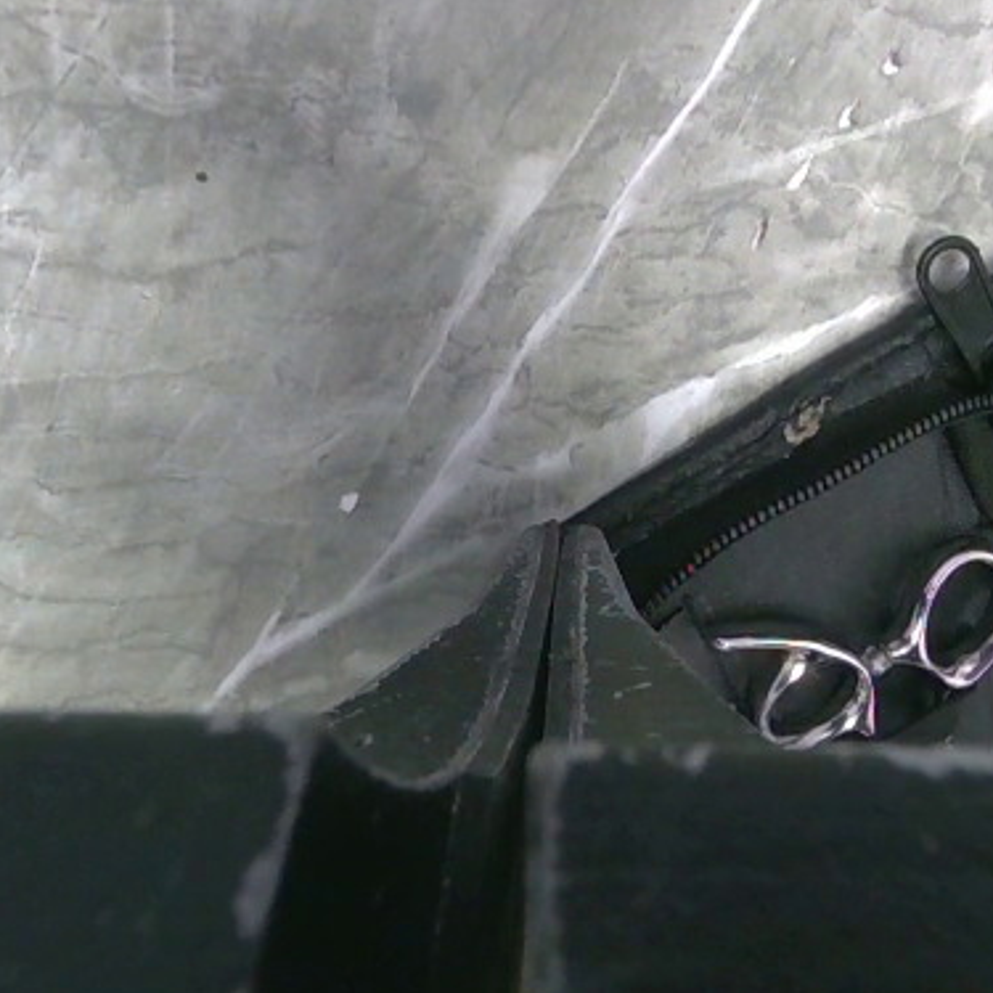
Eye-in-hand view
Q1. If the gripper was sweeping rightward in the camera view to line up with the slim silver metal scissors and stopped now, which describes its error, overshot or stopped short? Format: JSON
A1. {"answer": "stopped short"}

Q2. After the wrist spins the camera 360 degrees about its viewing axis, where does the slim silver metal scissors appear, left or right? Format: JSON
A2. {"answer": "right"}

